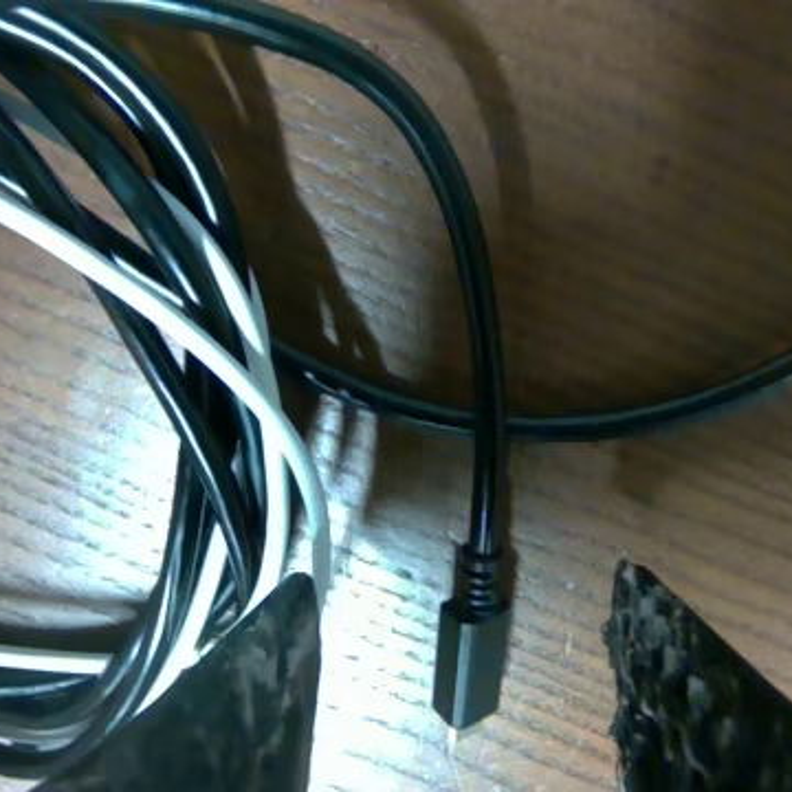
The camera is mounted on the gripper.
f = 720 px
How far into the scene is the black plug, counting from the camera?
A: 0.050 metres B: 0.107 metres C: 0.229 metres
B
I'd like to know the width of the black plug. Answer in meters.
0.011 metres
